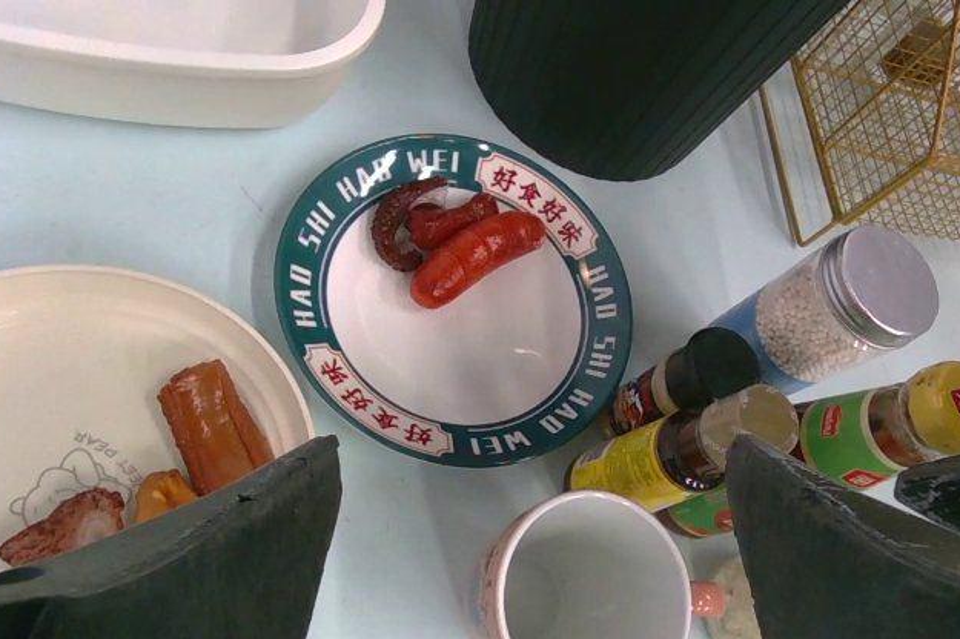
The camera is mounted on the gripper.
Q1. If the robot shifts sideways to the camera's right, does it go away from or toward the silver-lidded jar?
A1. toward

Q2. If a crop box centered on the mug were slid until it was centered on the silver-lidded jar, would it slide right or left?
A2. right

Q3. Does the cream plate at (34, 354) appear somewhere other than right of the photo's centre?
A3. yes

